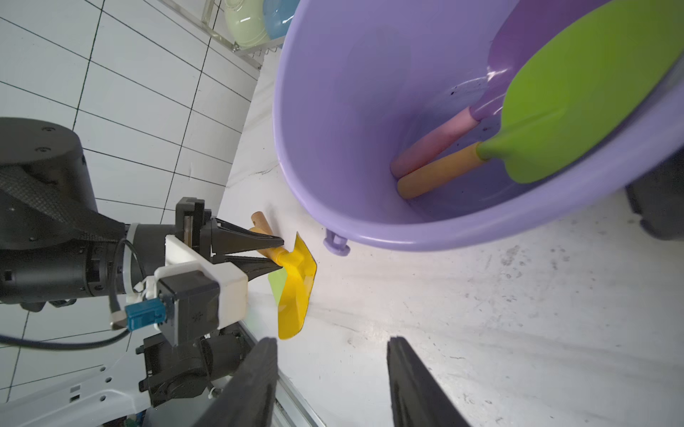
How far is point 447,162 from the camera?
0.215 metres

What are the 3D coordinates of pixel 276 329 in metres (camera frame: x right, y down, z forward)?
(-0.093, 0.178, 0.394)

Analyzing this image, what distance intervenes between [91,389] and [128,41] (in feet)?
1.767

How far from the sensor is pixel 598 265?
187 mm

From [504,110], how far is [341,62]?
133 millimetres

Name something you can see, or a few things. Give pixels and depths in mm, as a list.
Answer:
- orange-yellow handle (443, 170): 219 mm
- pink handle (434, 145): 238 mm

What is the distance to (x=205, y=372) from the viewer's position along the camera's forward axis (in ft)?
1.182

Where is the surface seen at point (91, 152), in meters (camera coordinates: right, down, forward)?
(-0.470, -0.110, 0.462)

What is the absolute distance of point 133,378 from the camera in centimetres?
30.2

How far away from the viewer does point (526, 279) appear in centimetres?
21.2

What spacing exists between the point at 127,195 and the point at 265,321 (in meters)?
0.406

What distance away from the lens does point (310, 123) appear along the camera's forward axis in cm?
19.3

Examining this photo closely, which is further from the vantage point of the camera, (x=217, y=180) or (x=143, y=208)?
(x=217, y=180)

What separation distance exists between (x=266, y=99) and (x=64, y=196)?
44.6 cm

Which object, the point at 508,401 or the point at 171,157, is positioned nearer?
the point at 508,401

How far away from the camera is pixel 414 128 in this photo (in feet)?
0.972

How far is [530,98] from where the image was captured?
15.0cm

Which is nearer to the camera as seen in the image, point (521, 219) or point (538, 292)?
point (521, 219)
